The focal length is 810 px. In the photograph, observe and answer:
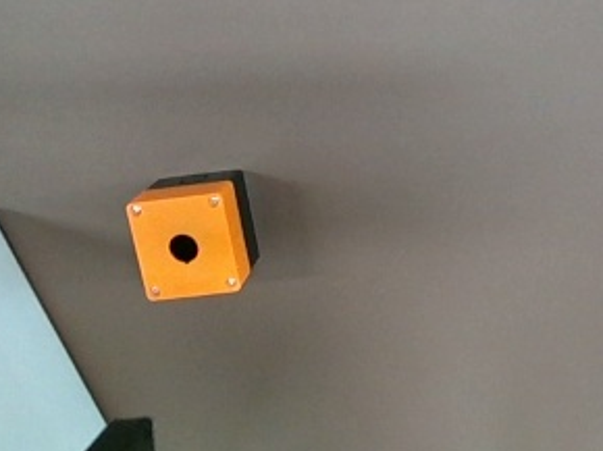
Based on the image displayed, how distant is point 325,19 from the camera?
602 mm

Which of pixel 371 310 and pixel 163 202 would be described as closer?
pixel 163 202

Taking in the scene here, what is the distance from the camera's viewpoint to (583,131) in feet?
1.948

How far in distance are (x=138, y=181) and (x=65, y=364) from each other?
0.167 meters

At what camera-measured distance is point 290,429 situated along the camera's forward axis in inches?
28.96

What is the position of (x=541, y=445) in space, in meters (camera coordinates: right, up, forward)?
(0.209, -0.192, 0.698)

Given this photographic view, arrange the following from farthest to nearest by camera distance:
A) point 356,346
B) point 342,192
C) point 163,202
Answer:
point 356,346, point 342,192, point 163,202

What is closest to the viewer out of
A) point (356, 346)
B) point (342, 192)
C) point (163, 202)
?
point (163, 202)

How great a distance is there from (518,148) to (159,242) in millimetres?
279

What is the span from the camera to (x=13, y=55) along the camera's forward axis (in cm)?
66.0

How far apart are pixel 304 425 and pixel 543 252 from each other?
260 millimetres

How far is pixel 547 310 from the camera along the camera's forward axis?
0.652m

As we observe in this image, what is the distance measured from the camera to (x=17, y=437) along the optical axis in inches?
25.20

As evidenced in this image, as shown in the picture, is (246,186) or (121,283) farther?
(121,283)

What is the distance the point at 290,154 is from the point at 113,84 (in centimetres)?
14.7

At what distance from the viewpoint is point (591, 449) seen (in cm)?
69.0

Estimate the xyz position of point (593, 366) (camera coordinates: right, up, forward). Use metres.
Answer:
(0.245, -0.120, 0.662)

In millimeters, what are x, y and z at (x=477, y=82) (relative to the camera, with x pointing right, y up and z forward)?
(133, 109, 596)

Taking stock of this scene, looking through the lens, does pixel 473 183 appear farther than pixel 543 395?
No

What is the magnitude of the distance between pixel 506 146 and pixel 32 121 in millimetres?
375

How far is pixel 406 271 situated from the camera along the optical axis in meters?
0.663

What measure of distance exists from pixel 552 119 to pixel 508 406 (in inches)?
10.01

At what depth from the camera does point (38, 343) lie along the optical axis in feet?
2.296
